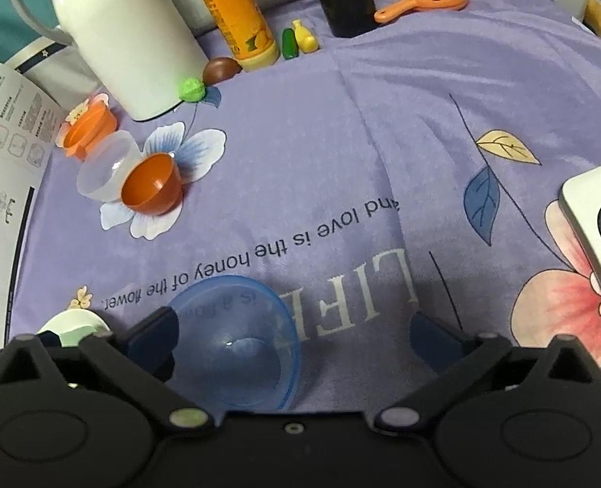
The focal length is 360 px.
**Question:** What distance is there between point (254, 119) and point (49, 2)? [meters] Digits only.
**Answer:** 0.49

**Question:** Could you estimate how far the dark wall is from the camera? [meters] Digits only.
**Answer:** No dark wall in this image.

